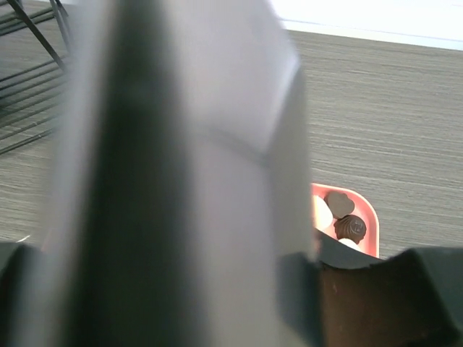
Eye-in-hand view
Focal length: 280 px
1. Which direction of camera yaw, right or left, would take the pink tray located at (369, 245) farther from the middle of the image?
left
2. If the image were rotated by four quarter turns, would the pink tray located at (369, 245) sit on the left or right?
right
